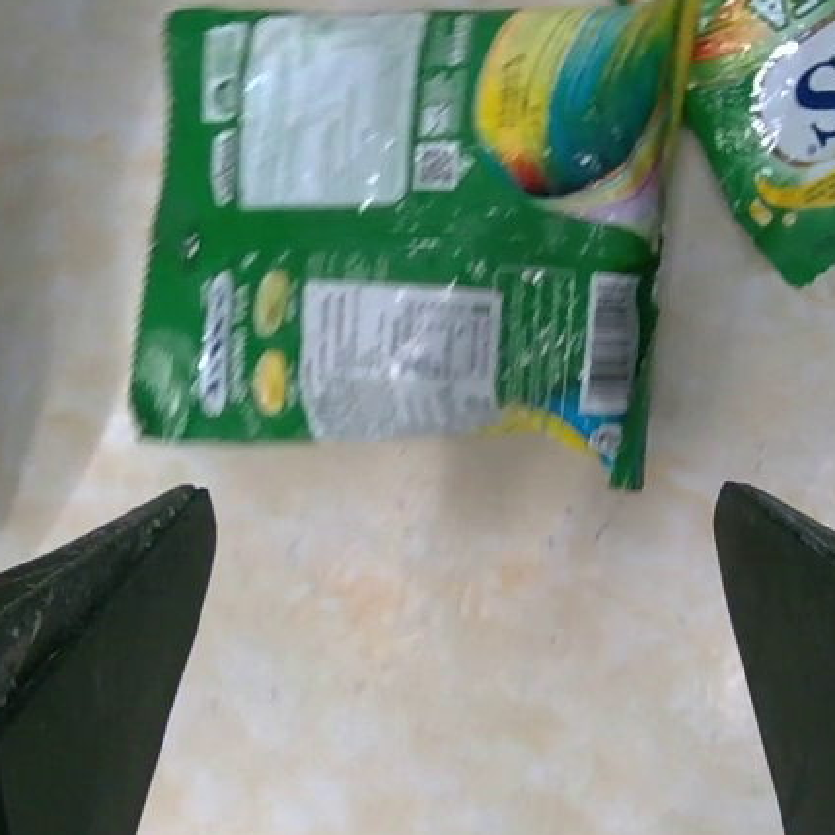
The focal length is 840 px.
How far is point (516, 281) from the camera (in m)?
0.219
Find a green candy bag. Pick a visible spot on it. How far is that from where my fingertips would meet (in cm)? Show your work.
Where the fingertips would meet: at (464, 501), depth ≈ 14.9 cm
Green candy bag: at (403, 261), depth ≈ 22.8 cm
Forward = object depth − fingertip depth = 22.8 − 14.9 = 7.9 cm
Right of the fingertips ≈ -1.9 cm
Down from the fingertips ≈ -5.4 cm
Distance = √(forward² + right² + down²) = √(7.9² + (-1.9)² + (-5.4)²) = 9.8 cm
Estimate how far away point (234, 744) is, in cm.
27.8
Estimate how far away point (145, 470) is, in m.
0.278
